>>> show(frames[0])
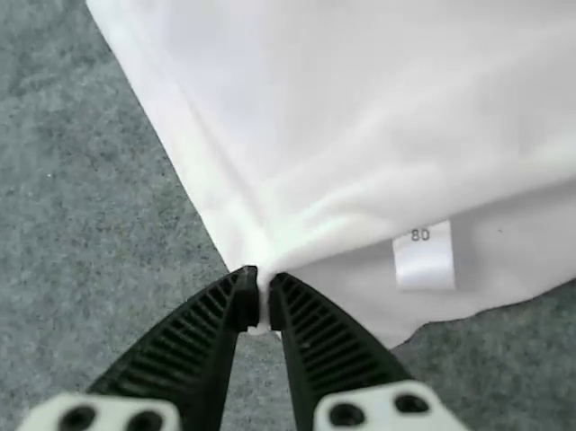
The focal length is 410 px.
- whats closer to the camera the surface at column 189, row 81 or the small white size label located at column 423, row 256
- the small white size label located at column 423, row 256
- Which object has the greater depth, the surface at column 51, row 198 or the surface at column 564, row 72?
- the surface at column 51, row 198
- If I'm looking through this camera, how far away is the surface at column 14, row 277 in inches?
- 7 in
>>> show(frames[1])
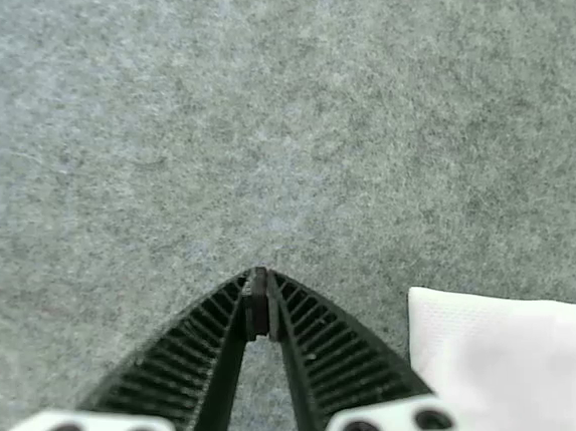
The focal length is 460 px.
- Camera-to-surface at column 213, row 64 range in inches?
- 6 in
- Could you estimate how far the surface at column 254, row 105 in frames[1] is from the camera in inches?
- 6 in
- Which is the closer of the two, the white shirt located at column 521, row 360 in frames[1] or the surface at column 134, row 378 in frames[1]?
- the surface at column 134, row 378 in frames[1]
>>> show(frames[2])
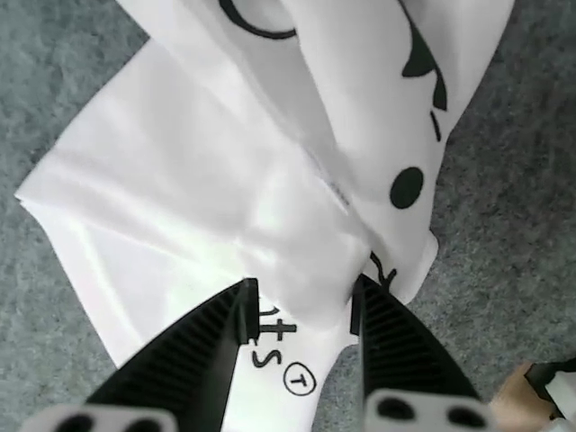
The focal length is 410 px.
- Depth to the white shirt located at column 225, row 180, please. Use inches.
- 6 in
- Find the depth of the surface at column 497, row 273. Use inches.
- 6 in
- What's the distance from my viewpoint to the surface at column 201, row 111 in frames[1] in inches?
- 6 in
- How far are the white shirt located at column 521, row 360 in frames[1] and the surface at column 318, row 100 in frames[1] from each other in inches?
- 4 in
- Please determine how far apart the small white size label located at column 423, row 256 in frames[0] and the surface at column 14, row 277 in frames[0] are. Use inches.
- 7 in
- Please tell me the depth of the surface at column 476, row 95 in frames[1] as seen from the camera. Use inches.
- 7 in
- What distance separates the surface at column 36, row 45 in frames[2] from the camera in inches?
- 5 in
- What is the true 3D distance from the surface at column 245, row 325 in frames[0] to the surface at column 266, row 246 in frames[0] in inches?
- 1 in
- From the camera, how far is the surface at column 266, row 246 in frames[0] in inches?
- 5 in
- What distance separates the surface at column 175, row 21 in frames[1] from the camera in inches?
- 6 in
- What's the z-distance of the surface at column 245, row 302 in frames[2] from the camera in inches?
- 5 in
